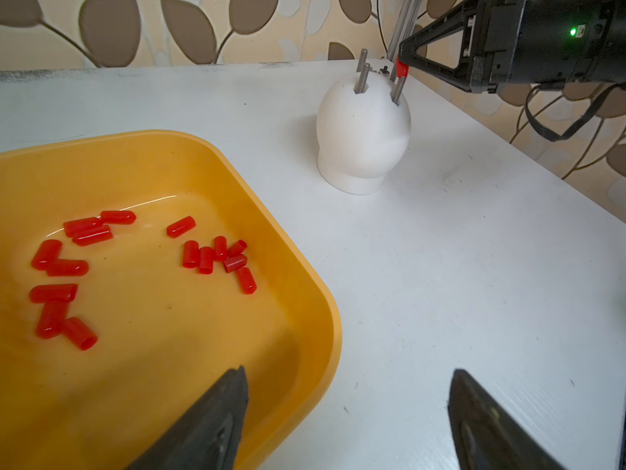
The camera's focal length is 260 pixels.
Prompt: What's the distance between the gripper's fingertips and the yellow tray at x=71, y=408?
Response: I'd put it at 18.3 cm.

